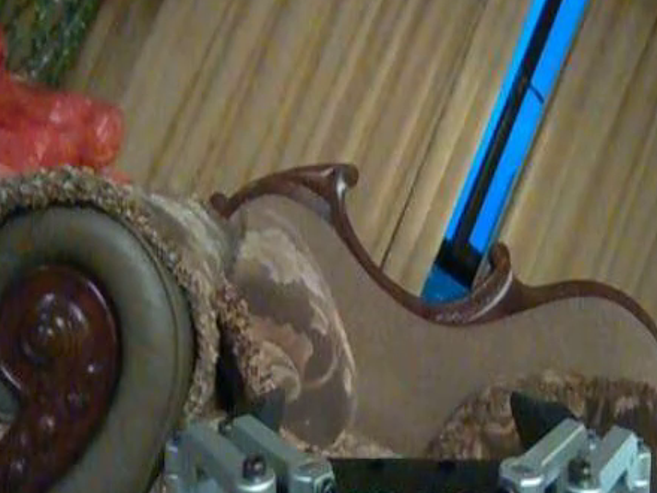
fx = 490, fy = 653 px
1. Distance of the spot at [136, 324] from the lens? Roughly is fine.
65 centimetres
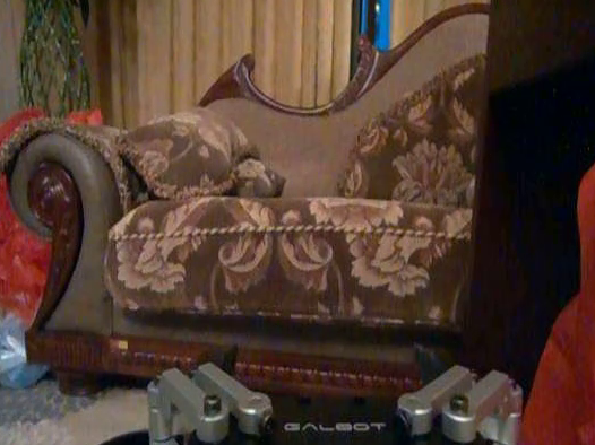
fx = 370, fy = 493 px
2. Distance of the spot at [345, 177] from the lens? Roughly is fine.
152 centimetres
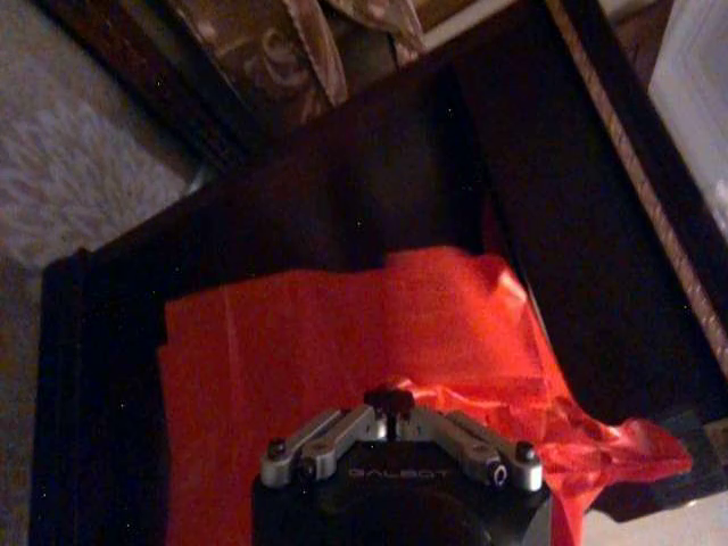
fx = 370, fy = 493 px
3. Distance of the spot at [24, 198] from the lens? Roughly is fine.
58 centimetres
